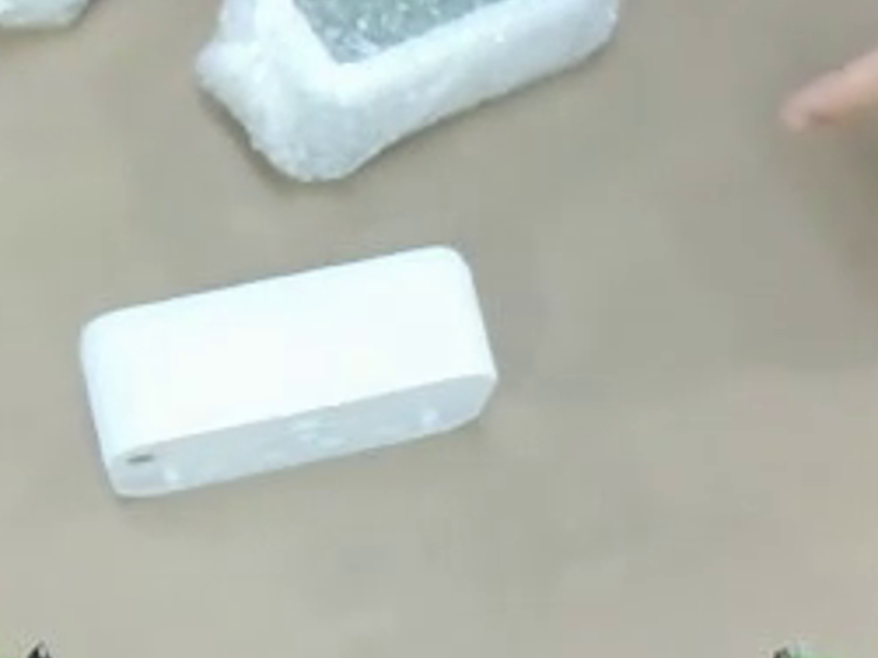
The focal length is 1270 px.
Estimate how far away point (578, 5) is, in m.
0.497
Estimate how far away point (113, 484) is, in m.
0.456
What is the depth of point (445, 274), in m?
0.420
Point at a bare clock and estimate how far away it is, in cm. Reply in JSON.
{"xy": [288, 365], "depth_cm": 40.4}
